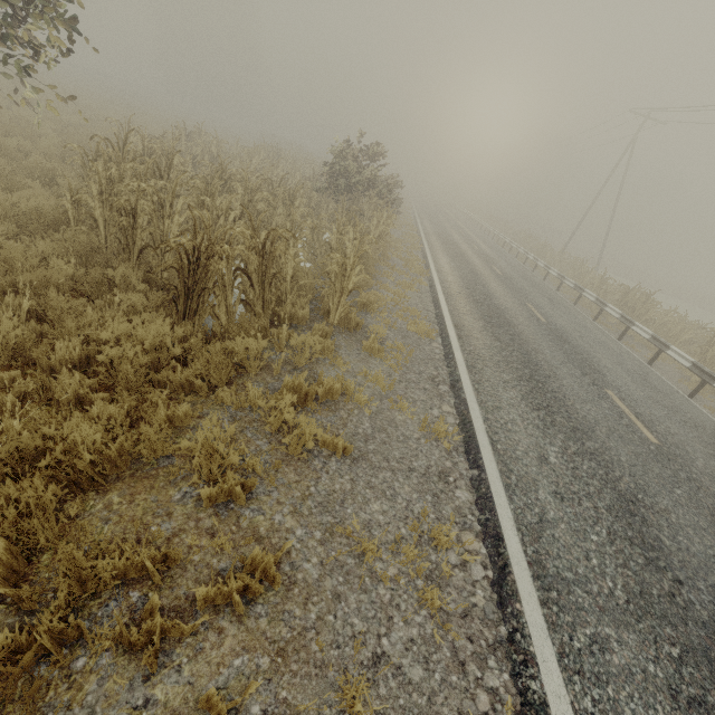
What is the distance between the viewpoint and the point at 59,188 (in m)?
8.32

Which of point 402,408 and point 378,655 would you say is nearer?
point 378,655

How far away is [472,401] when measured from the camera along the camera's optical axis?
591 centimetres

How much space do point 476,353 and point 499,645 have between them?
5.54 meters

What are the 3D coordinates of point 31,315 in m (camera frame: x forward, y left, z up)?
(4.71, 4.29, 0.55)

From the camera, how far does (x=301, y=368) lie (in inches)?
215

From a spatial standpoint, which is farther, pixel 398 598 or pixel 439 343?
pixel 439 343

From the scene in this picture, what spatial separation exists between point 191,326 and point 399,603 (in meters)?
4.24

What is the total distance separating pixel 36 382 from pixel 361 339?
4742 millimetres

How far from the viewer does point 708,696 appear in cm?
288

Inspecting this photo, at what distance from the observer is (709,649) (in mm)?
3240

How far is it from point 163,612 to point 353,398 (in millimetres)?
3262

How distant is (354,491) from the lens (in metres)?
3.80

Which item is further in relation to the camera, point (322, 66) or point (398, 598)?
point (322, 66)

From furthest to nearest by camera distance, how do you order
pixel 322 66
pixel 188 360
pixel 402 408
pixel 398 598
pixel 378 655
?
pixel 322 66, pixel 402 408, pixel 188 360, pixel 398 598, pixel 378 655

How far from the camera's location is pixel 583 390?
24.9ft

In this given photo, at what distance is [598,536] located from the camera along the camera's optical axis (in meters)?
4.05

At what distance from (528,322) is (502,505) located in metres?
8.24

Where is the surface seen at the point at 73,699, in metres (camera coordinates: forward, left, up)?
(1.98, 1.58, -1.90)

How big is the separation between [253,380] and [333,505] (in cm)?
212

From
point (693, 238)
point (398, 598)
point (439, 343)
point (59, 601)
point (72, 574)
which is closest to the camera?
point (59, 601)
